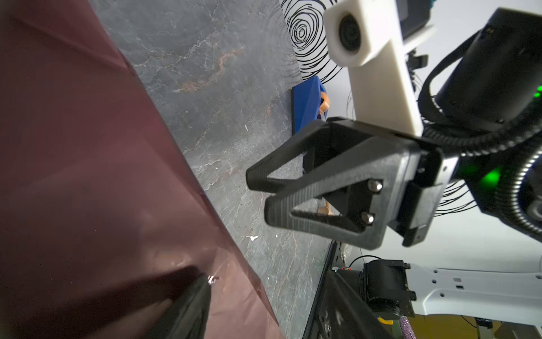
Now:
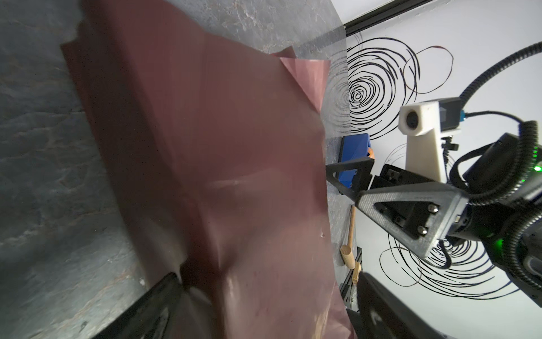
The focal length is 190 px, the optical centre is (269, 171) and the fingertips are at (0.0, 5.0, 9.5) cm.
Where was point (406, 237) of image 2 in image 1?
[348, 232]
